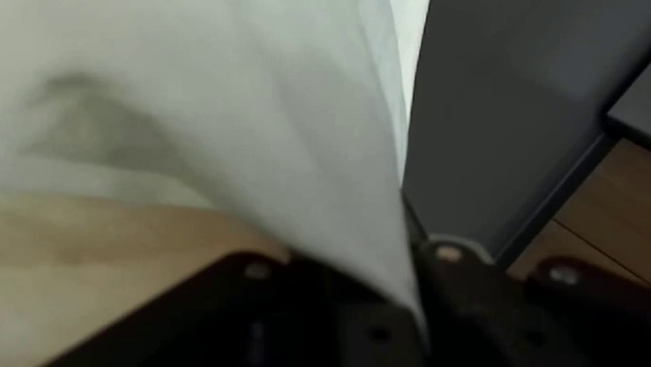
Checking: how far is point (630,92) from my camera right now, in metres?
2.219 m
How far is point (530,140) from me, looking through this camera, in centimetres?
207.2 cm
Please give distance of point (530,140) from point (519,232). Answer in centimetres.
35.6 cm
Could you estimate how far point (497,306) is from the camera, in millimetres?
109 mm
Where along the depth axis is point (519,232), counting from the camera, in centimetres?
229.1 cm
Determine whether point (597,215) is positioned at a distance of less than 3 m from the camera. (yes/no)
yes
